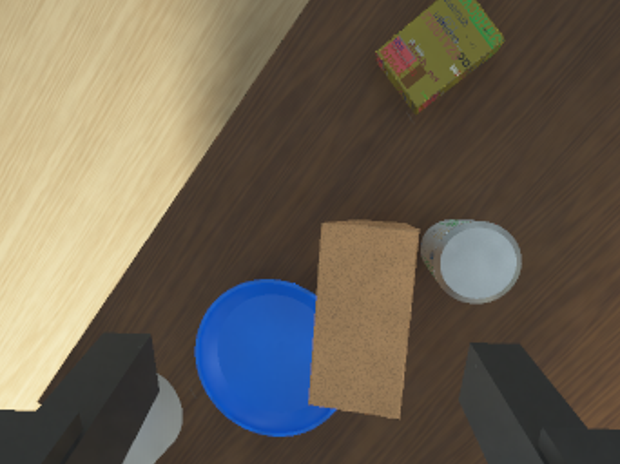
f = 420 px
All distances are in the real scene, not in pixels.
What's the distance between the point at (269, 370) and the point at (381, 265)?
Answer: Roughly 281 millimetres.
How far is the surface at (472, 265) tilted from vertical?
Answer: Roughly 90°.
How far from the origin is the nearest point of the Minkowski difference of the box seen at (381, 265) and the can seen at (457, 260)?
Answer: Roughly 16 millimetres.
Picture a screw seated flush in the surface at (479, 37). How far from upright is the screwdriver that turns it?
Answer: Roughly 0°.
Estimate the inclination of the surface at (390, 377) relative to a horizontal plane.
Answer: Roughly 0°.
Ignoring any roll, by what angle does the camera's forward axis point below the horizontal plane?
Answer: Roughly 79°.
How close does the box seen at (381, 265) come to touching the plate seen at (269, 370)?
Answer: Roughly 10 millimetres.
